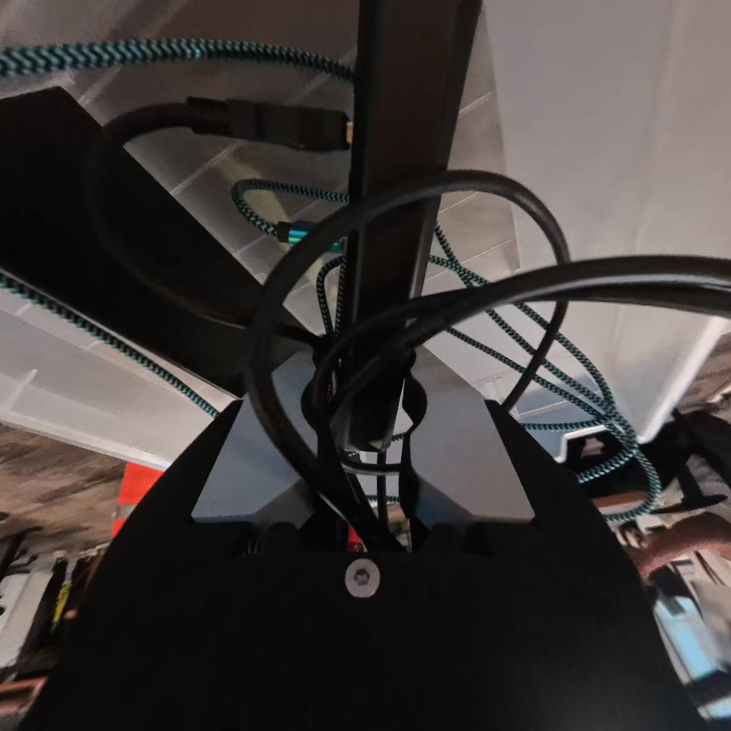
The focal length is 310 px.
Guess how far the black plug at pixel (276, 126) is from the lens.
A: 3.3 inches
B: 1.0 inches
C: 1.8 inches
A: 3.3 inches
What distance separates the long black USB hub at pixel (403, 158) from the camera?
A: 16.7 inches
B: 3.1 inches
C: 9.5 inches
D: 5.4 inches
B: 3.1 inches
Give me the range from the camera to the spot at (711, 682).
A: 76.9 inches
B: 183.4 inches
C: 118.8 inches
A: 76.9 inches
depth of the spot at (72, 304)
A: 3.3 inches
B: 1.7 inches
A: 3.3 inches
